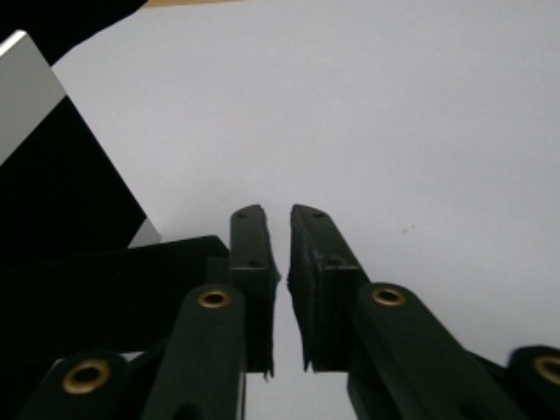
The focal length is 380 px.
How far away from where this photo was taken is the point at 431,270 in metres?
0.200

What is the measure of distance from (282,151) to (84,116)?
0.847 feet

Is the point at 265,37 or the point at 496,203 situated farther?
the point at 265,37

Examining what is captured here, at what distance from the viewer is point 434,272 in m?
0.199

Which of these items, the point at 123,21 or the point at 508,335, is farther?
the point at 123,21

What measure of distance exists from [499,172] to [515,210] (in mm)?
27

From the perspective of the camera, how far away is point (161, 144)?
1.080ft

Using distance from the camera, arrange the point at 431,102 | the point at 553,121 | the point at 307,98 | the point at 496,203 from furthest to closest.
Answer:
1. the point at 307,98
2. the point at 431,102
3. the point at 553,121
4. the point at 496,203

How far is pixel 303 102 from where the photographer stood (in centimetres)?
30.8

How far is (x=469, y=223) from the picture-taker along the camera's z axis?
0.689ft

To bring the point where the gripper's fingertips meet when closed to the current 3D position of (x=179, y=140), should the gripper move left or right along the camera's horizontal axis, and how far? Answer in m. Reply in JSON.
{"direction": "left", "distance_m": 0.086}

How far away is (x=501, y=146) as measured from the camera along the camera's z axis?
0.234 m

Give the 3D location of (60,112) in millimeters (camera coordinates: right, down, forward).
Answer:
(-96, -43, 158)

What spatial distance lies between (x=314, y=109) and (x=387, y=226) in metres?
0.123

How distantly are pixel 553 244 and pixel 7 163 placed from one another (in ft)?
0.805

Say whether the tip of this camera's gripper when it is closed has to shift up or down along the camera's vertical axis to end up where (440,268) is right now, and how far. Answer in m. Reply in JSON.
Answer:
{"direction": "down", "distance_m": 0.023}

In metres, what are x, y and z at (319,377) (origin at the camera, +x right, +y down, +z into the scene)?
(0.018, 0.079, 0.181)

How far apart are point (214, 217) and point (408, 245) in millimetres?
124

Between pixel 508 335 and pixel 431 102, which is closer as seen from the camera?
pixel 508 335

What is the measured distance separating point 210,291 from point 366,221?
6.66 inches

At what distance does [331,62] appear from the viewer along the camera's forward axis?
33.2cm

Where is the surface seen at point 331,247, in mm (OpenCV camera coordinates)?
(11, 8, 84)

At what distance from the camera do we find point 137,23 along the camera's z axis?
0.522 meters

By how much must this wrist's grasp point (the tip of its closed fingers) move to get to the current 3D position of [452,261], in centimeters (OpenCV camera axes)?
(8.8, 2.0, 8.7)

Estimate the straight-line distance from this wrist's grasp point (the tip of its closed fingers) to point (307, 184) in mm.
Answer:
146

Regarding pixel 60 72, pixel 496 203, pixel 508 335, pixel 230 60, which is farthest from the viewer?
pixel 60 72

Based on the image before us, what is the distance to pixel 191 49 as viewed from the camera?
42.3 centimetres
